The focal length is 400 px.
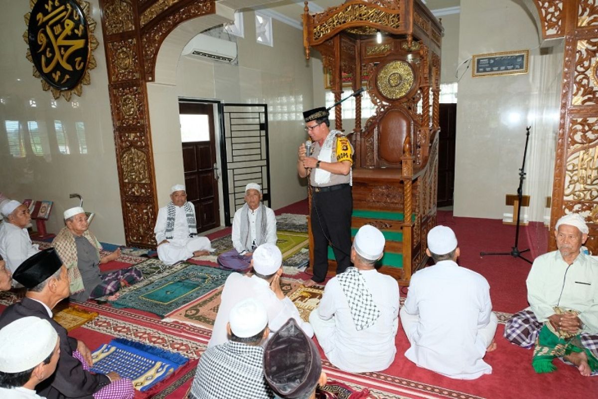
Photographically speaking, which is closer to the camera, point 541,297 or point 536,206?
point 541,297

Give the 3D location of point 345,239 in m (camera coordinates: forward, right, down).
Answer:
(3.66, 0.42, 0.36)

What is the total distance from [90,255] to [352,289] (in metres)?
2.58

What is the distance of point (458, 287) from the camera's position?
2170mm

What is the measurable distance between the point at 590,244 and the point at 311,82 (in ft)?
22.4

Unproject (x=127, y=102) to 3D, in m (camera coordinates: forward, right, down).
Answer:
(5.16, -2.20, -1.24)

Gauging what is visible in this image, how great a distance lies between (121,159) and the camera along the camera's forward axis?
537 centimetres

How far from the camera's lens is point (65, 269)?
2211 millimetres

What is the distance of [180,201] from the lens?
15.2 ft

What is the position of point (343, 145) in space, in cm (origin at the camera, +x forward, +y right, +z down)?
(353, 39, -47)

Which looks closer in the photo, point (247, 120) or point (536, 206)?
point (536, 206)

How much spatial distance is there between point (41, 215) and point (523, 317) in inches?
255

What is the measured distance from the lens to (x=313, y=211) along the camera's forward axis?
383cm

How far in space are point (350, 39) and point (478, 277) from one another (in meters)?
3.92

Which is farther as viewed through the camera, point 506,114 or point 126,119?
point 506,114

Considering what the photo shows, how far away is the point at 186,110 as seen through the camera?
5.95 meters

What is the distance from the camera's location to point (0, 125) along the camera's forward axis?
21.2 feet

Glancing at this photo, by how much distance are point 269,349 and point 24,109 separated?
666 centimetres

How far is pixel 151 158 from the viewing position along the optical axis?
512 centimetres

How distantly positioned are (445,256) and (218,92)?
5087 millimetres

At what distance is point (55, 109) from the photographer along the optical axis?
580 cm

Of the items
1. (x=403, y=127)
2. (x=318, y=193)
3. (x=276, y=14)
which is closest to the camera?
(x=318, y=193)

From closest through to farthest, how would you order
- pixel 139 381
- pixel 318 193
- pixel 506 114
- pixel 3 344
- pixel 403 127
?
pixel 3 344 → pixel 139 381 → pixel 318 193 → pixel 403 127 → pixel 506 114
